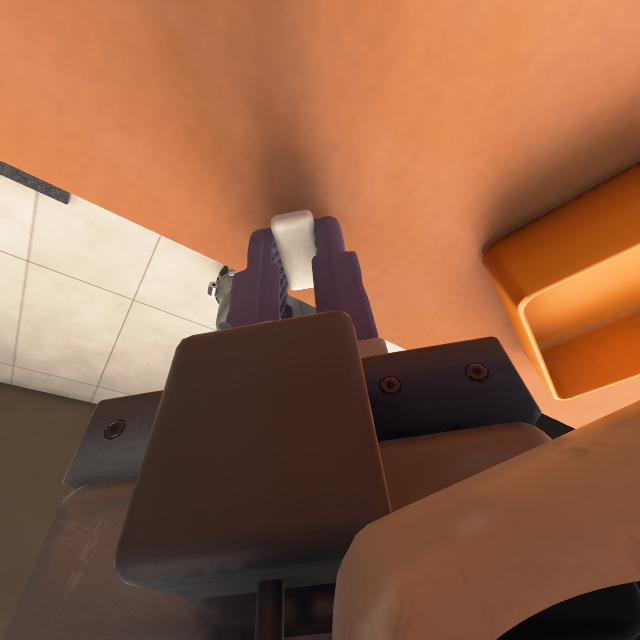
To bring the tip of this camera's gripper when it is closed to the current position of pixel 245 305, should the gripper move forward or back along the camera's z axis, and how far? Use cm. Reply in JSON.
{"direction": "back", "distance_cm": 4.4}

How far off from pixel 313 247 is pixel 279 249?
0.015 meters

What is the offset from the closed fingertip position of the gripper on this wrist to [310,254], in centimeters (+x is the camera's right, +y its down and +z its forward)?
(0.5, 0.4, -0.8)

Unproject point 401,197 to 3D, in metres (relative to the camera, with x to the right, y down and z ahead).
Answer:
(0.039, -0.058, 0.159)

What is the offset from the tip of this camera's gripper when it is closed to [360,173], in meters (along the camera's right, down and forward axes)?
(0.028, -0.033, -0.005)

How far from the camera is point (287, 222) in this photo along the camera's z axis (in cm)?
13.5

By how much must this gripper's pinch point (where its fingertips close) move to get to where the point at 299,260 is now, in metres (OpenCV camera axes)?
(0.000, 0.006, -0.006)

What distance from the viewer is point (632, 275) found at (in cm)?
20.2

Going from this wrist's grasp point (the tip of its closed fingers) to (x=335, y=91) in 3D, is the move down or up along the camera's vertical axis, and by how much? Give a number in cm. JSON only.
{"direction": "up", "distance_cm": 5.4}

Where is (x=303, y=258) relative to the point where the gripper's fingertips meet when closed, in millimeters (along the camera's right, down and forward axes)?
(2, 6, -7)

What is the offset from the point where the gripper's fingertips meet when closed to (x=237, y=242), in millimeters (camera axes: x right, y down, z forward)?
(-33, -7, 15)

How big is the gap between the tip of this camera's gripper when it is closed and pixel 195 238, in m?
0.055

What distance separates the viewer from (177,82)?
12.2 cm

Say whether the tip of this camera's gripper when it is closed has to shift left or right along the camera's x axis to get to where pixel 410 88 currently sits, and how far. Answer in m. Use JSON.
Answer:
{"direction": "right", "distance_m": 0.044}

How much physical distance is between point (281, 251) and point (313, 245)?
1.4 cm

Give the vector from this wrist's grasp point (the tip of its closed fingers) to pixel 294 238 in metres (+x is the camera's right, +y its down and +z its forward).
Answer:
(-0.001, -0.001, -0.015)

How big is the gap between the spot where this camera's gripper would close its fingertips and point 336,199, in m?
0.030

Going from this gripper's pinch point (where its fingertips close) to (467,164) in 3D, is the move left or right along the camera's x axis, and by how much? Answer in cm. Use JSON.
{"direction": "right", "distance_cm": 7.6}

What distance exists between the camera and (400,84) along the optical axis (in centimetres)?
12.7

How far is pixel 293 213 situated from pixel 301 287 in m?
0.036
